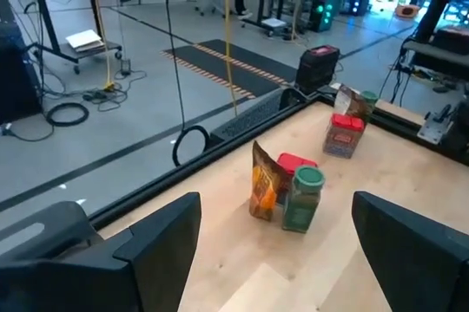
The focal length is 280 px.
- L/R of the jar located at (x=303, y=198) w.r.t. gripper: right
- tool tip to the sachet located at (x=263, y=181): 32.0 cm
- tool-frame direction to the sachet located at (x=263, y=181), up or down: down
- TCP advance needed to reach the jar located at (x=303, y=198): 26.0 cm
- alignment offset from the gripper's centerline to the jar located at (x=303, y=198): right by 6.8 cm / down by 13.5 cm
